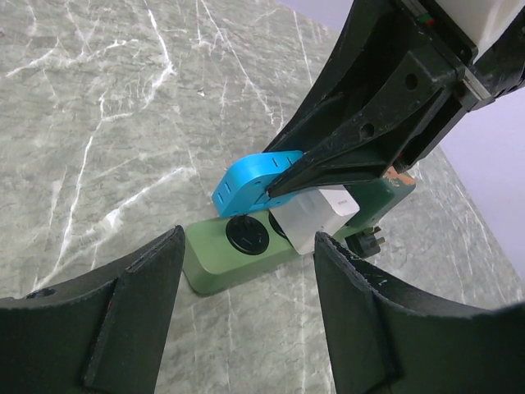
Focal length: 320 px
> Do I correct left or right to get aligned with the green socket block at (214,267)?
left
